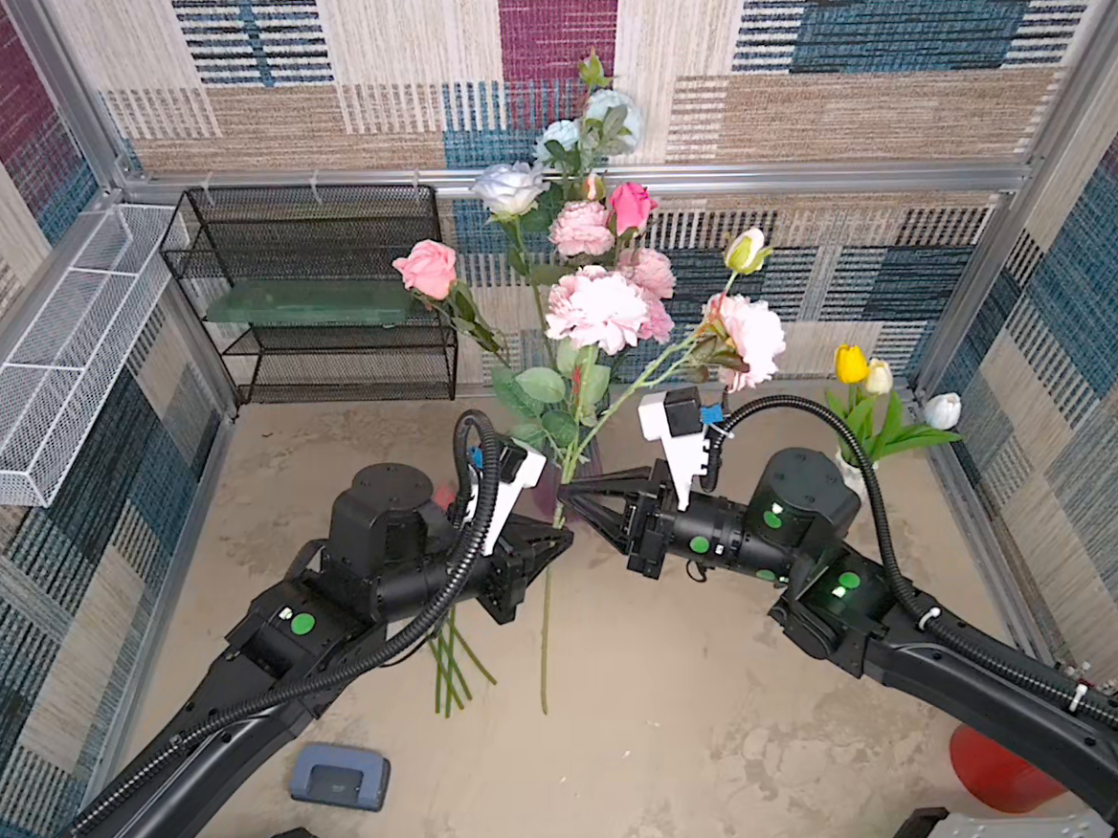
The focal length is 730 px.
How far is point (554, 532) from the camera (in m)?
0.639
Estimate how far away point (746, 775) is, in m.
0.841
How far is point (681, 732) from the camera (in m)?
0.872
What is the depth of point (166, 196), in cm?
94.3
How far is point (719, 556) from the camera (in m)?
0.590
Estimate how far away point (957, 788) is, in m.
0.835
